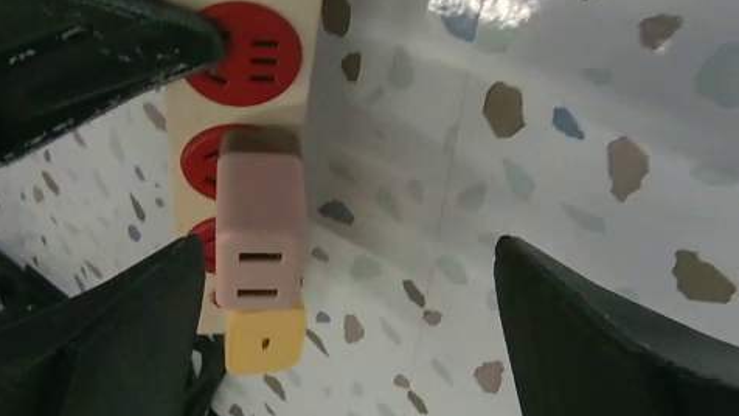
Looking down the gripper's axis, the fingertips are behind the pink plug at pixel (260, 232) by 0.6 in.
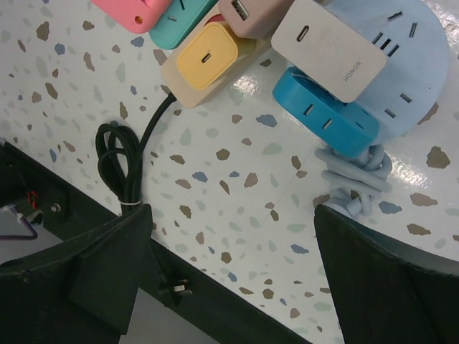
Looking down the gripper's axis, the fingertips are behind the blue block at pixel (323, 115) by 1.6 in.
